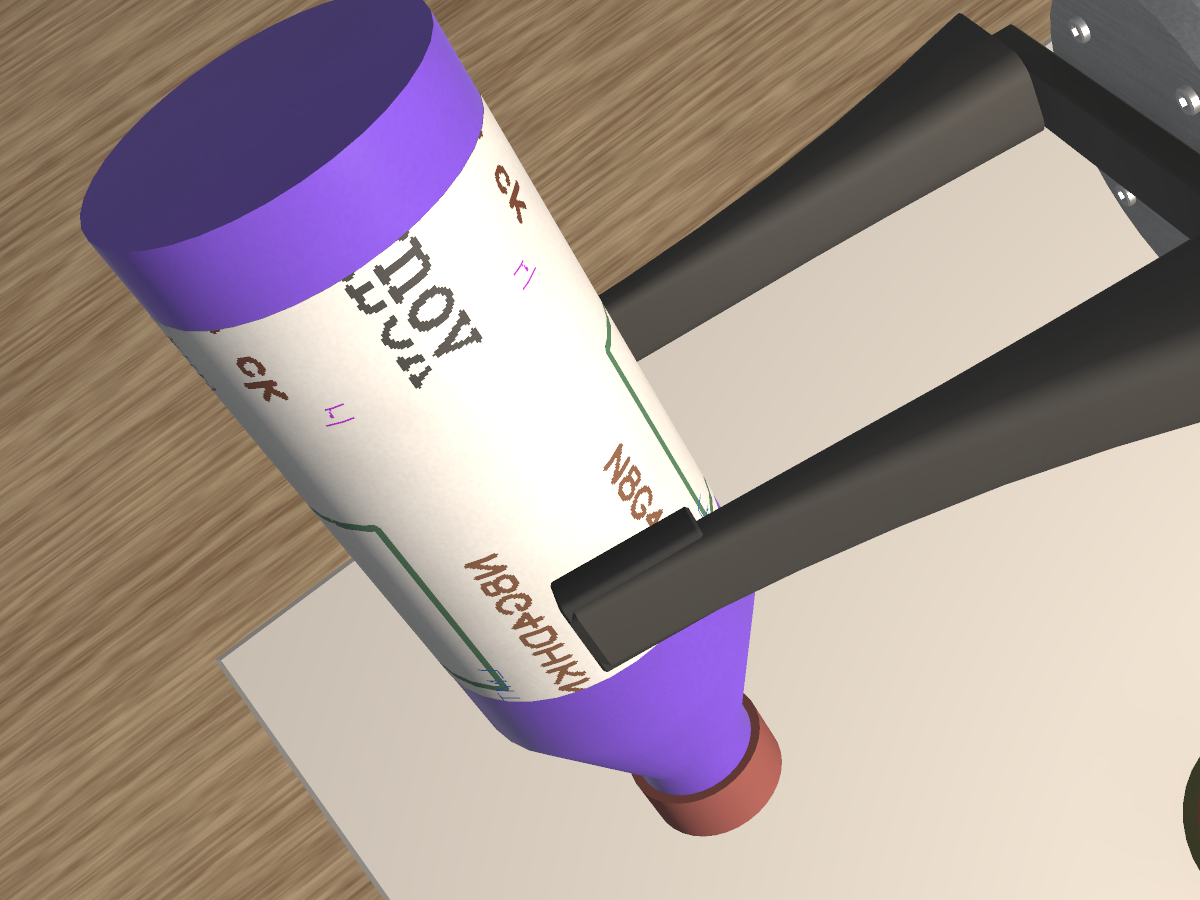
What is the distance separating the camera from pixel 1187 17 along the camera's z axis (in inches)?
9.29

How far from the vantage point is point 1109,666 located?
529 mm

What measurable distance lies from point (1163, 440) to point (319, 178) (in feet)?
1.385

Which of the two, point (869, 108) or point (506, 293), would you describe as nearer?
point (506, 293)

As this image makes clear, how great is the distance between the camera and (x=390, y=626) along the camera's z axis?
53.6 centimetres

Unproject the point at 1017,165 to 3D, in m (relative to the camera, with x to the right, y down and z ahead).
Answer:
(0.156, -0.107, 0.571)

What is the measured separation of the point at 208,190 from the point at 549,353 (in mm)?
55

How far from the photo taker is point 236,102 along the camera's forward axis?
0.750 ft

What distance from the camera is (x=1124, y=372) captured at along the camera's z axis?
8.89 inches

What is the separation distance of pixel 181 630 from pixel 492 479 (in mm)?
1119

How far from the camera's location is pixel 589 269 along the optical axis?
1.357 m

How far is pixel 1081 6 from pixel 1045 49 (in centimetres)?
2.6

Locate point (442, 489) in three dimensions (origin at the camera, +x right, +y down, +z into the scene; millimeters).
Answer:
(-24, 6, 232)

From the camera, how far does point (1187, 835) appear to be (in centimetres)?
51.3

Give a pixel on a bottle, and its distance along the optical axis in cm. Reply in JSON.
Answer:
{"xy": [432, 379], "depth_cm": 22.1}

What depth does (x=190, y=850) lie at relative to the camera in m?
1.249

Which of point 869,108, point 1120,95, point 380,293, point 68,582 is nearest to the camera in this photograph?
point 380,293

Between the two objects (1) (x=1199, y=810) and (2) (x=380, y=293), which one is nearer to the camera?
(2) (x=380, y=293)
